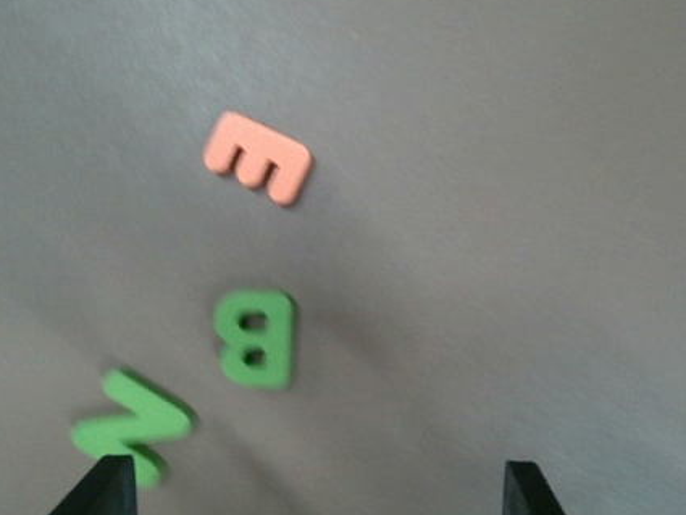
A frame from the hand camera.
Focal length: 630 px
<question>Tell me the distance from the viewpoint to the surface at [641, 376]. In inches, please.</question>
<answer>Approximately 8.4 inches.</answer>
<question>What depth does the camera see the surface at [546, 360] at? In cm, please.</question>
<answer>Approximately 21.4 centimetres.</answer>
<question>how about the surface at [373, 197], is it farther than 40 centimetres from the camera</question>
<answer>No.</answer>
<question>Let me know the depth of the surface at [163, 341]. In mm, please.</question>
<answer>Approximately 215 millimetres.</answer>
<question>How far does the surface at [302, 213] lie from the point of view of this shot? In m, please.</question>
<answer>Approximately 0.212 metres.</answer>
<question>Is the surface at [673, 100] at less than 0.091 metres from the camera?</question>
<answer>No.</answer>
